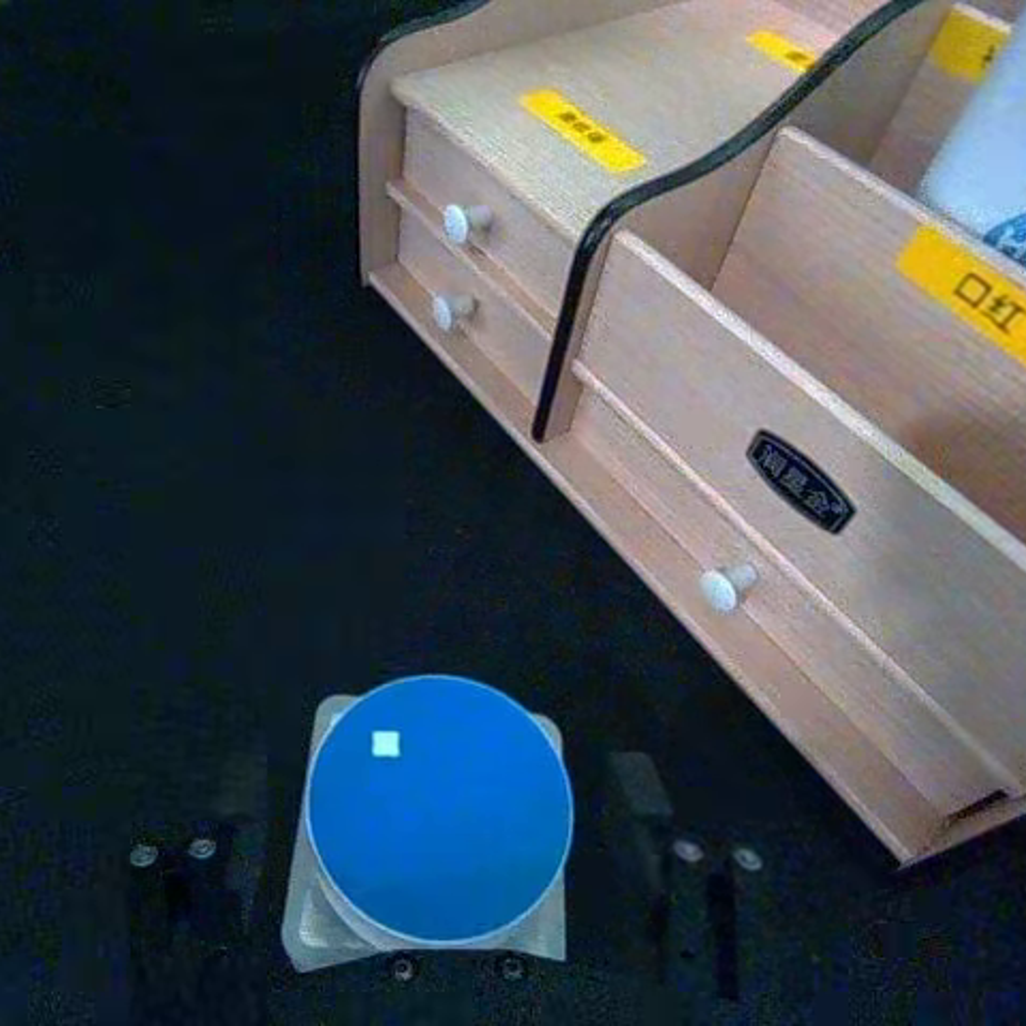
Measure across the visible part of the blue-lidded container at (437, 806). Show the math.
True size ~ 5.4 cm
Edges: (300, 824), (573, 824)
Apparent size = 573 - 300 = 273 px
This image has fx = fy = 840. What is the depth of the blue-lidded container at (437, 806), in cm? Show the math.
Depth = focal length * true size / apparent size = 840 * 5.4 / 273 = 16.6 cm
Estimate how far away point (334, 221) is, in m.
0.369
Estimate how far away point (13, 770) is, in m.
0.222
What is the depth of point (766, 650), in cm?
24.3
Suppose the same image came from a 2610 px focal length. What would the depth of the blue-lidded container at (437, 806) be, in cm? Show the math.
Depth = focal length * true size / apparent size = 2610 * 5.4 / 273 = 51.6 cm
